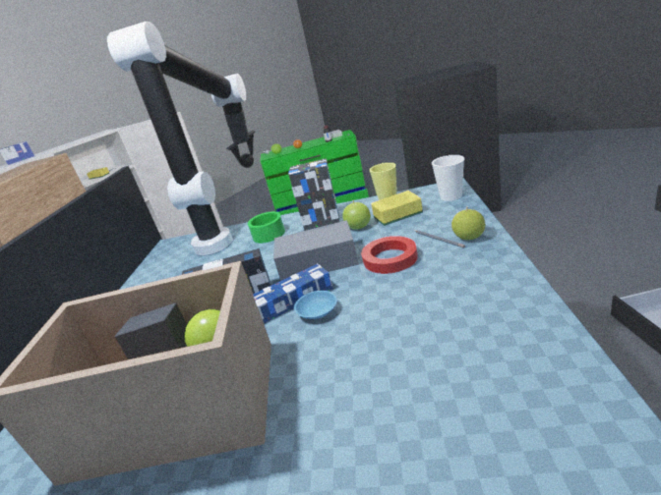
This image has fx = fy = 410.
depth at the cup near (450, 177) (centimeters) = 102.2
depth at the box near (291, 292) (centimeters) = 77.7
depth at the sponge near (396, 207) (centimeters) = 100.7
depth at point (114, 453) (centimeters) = 52.4
